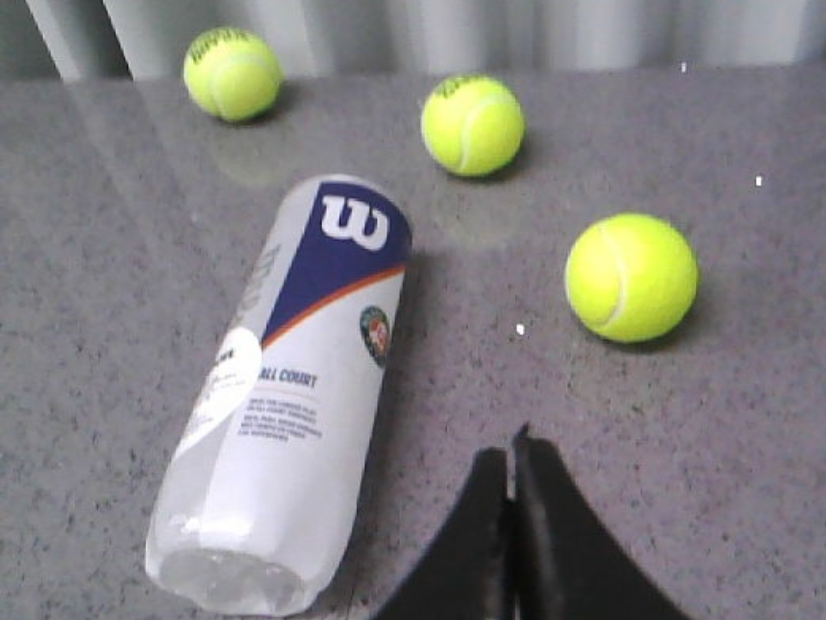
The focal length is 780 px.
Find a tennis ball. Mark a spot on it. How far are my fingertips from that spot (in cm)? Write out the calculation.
Where the fingertips would meet: pixel (522, 503), depth ≈ 11.7 cm
Tennis ball: pixel (631, 267), depth ≈ 37.2 cm
Forward = object depth − fingertip depth = 37.2 − 11.7 = 25.5 cm
Right of the fingertips ≈ 5.9 cm
Down from the fingertips ≈ -4.2 cm
Total distance = √(forward² + right² + down²) = √(25.5² + 5.9² + (-4.2)²) = 26.5 cm
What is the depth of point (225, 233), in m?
0.497
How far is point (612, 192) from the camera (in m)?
0.511
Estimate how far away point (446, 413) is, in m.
0.384
